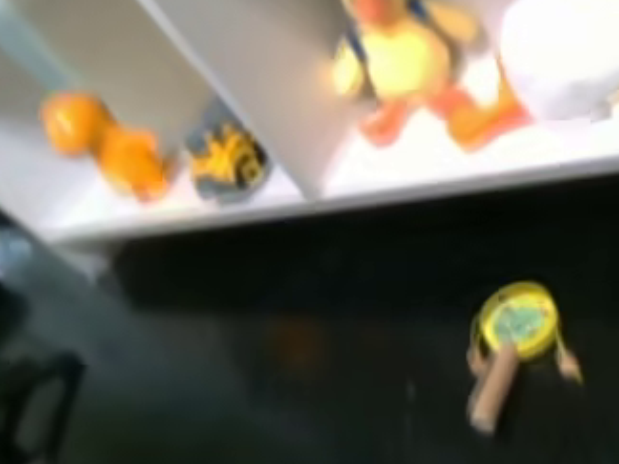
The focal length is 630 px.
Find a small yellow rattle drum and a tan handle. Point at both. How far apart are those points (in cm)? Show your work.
Small yellow rattle drum: pixel (518, 329), depth ~ 40.0 cm
Tan handle: pixel (493, 386), depth ~ 37.9 cm
Gap in the image plane ~ 3.9 cm
Depth gap = 40.0 - 37.9 = 2.1 cm
Total distance = sqrt(gap in the image plane**2 + depth gap**2) = sqrt(3.9**2 + 2.1**2) = 4.4 cm
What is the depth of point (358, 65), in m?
0.505
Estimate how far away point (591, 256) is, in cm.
42.5
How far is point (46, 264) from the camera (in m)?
1.102
